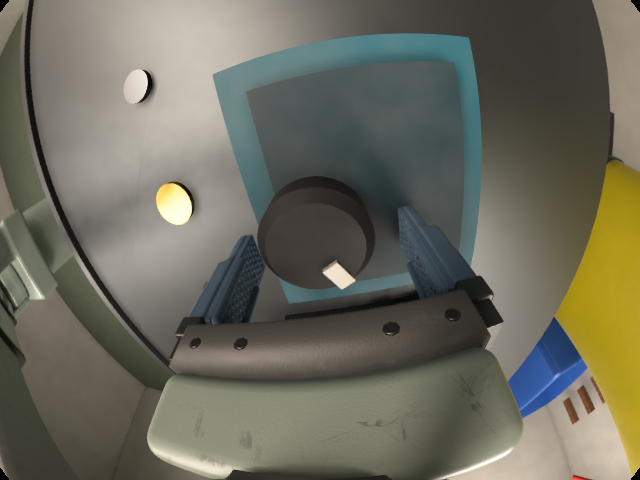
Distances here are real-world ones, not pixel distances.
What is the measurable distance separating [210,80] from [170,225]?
181mm

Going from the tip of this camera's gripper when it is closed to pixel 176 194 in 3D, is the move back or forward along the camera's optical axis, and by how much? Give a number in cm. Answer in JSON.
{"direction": "forward", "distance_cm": 7.7}

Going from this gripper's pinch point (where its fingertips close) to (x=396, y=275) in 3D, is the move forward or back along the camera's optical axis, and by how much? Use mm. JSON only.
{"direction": "forward", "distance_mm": 25}

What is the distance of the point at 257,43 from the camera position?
6.34 inches

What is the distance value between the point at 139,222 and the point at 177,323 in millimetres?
207

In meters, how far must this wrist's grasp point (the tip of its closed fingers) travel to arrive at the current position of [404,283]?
0.079

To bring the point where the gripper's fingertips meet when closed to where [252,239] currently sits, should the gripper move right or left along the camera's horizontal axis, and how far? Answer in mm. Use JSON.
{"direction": "left", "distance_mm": 48}

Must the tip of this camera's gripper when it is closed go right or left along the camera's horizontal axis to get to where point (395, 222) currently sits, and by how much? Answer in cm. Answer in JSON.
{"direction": "right", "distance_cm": 4.4}

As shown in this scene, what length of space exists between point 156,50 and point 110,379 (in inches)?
170.68

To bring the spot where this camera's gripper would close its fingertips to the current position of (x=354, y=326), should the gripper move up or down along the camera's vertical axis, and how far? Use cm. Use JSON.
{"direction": "down", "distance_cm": 2.4}

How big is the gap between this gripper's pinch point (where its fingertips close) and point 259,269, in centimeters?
4.9

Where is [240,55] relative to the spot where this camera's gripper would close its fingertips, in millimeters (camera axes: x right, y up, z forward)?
(-80, 173, 13)

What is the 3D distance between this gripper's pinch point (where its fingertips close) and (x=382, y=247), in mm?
38

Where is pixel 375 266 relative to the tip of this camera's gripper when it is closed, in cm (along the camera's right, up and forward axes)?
(3.5, -1.9, 1.0)

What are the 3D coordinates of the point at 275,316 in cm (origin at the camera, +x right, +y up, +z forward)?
(-6.6, -11.4, 33.5)

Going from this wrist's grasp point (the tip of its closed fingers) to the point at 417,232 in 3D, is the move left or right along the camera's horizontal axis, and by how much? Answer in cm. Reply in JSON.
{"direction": "right", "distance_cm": 4.4}

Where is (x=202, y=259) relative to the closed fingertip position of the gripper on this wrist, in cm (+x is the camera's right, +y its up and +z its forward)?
(-16.0, -2.6, 13.2)

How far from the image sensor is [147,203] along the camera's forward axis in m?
0.244

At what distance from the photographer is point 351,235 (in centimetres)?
11.9

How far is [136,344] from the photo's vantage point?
1.968 metres
